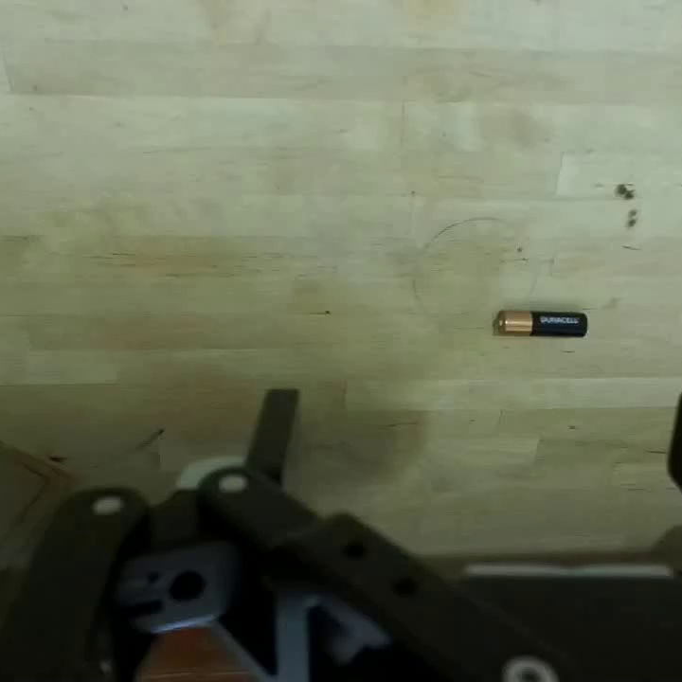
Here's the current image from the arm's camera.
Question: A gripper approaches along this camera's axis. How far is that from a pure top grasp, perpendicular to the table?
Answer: about 33°

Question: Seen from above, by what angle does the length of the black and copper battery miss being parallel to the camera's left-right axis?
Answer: about 3°

